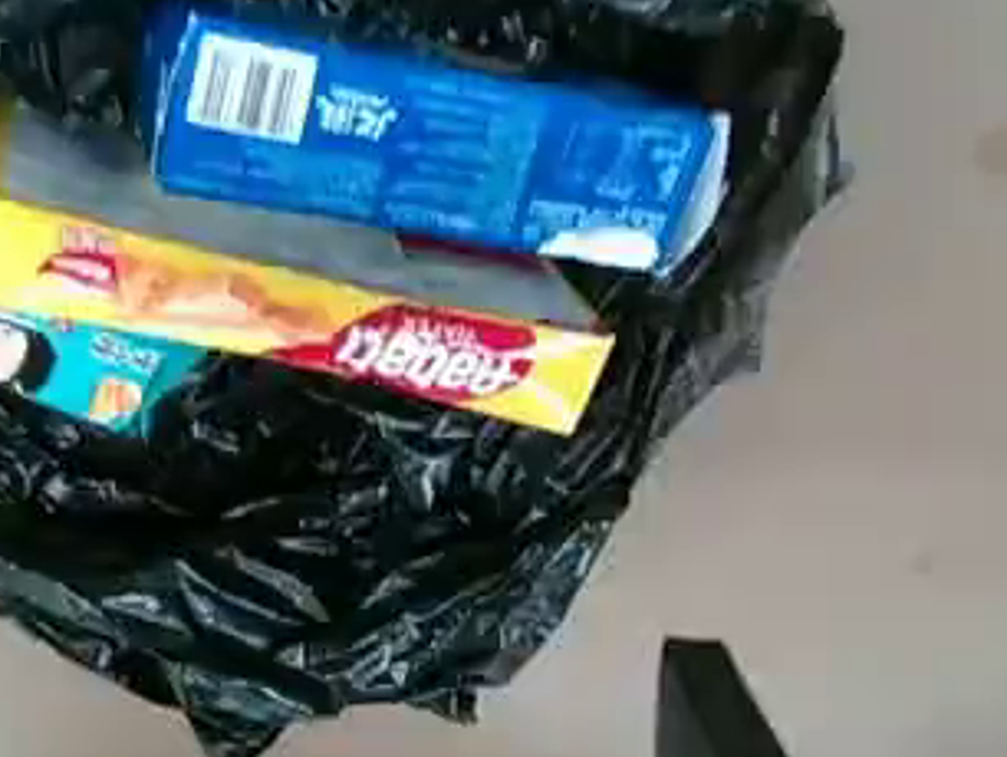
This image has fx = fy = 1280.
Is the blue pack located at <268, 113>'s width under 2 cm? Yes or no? no
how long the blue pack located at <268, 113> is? 19.2 cm
